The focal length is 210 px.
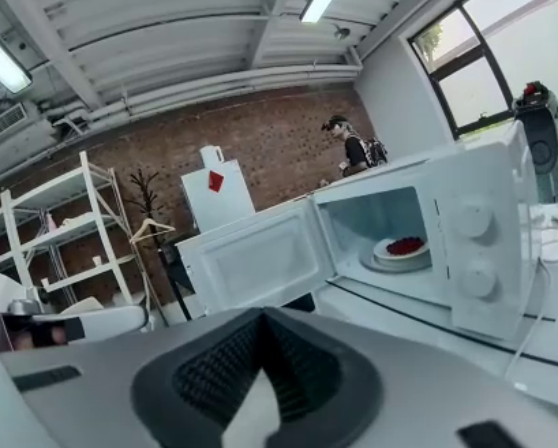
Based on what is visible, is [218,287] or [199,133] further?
[199,133]

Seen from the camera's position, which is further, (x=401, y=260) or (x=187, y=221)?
(x=187, y=221)

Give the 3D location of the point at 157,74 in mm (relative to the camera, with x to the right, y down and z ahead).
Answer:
(-1281, -1589, 1640)

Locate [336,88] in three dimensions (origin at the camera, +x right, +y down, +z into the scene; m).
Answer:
(0.886, -1.989, 2.638)

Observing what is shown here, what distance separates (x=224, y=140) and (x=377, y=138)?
227.9 centimetres

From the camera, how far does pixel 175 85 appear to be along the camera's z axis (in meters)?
1.595

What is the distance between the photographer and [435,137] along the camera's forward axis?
2.111 meters

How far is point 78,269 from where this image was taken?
1.577 m

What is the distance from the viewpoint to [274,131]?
233.6 centimetres

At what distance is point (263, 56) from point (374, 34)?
4.983 feet

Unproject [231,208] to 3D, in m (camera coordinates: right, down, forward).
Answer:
(-0.383, -0.124, 1.614)

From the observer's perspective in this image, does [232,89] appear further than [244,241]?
Yes

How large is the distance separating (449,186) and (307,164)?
2.370m

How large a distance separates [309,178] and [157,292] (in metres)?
2.131

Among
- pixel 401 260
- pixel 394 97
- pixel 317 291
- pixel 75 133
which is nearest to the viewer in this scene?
pixel 401 260

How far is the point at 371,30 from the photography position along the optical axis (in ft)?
6.345

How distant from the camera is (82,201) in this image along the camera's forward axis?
5.267 feet

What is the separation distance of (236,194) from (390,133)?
96.41 inches

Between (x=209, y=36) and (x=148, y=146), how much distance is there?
4.324ft

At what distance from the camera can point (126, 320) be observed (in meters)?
0.143

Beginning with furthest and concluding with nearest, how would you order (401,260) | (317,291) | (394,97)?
(394,97)
(317,291)
(401,260)

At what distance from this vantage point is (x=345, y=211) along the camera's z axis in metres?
0.545

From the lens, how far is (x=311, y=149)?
2476 mm
